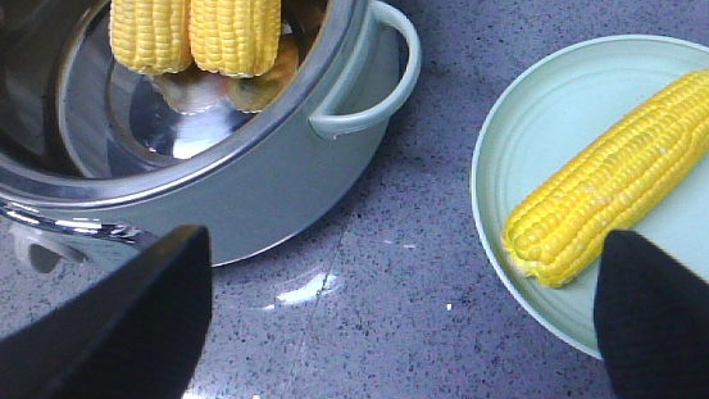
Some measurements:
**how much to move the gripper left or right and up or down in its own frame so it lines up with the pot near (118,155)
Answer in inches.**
left 7.0 inches and down 3.7 inches

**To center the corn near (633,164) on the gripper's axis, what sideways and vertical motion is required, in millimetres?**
right 121 millimetres and down 76 millimetres

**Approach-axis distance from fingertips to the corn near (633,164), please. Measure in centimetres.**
20.5 centimetres

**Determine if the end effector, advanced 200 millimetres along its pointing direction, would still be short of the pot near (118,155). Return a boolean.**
true

